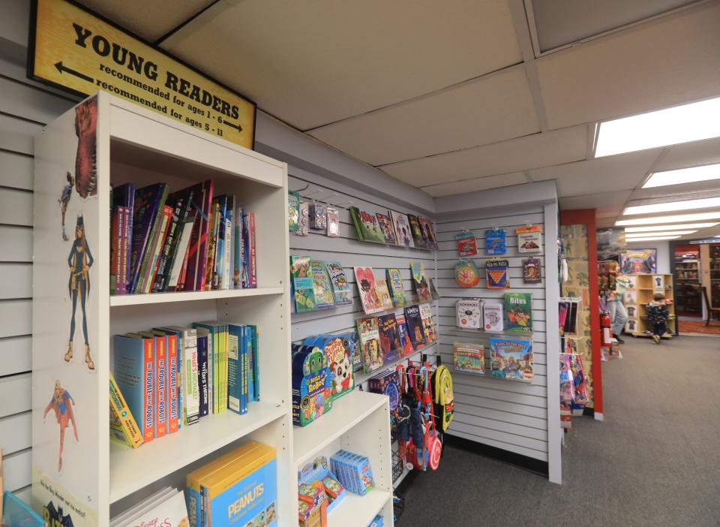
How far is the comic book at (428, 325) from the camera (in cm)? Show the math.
Edge pixels: (424, 303), (432, 343)
True size ~ 39.0 cm
Apparent size = sqrt((432 - 424)**2 + (343 - 303)**2) = 41 px
Focal length ~ 340 px
Depth = focal length * true size / apparent size = 340 * 39.0 / 41 = 323.4 cm
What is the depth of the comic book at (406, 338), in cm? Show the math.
Edge pixels: (400, 314), (409, 355)
True size ~ 35.3 cm
Apparent size = sqrt((409 - 400)**2 + (355 - 314)**2) = 42 px
Depth = focal length * true size / apparent size = 340 * 35.3 / 42 = 285.8 cm
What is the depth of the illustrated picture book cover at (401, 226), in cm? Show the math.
Edge pixels: (398, 212), (406, 247)
True size ~ 31.2 cm
Apparent size = sqrt((406 - 398)**2 + (247 - 212)**2) = 36 px
Depth = focal length * true size / apparent size = 340 * 31.2 / 36 = 294.7 cm
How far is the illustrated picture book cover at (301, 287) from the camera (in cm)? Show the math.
Edge pixels: (299, 255), (305, 311)
True size ~ 30.4 cm
Apparent size = sqrt((305 - 299)**2 + (311 - 255)**2) = 56 px
Depth = focal length * true size / apparent size = 340 * 30.4 / 56 = 184.6 cm
